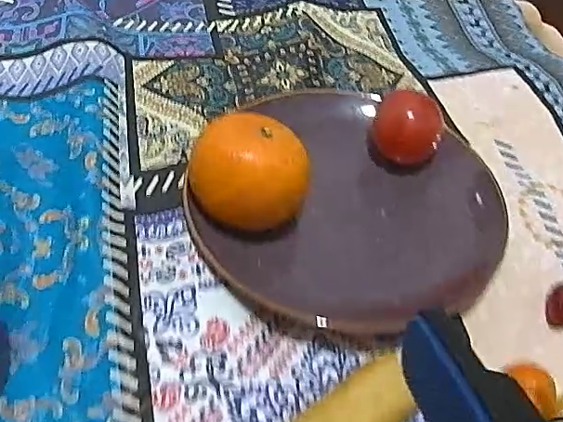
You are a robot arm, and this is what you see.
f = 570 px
Do you know how wide the orange located at (250, 164) is?
About 6.5 cm.
Compare the tomato located at (410, 122) with the orange located at (250, 164): which one is closer to the camera?
The orange.
please estimate depth for the purple plate
About 31.7 cm.
